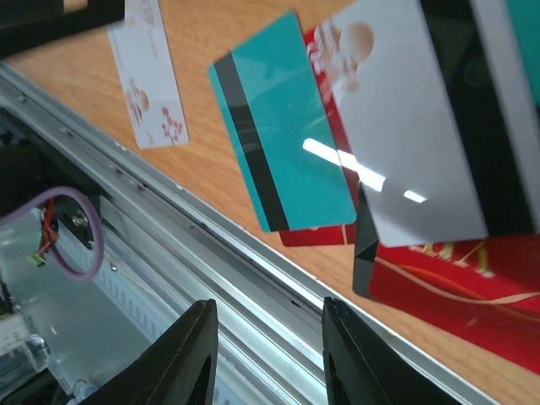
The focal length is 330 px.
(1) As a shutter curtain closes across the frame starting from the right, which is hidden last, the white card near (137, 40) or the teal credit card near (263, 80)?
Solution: the white card
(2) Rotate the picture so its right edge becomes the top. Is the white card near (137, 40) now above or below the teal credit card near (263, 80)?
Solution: below
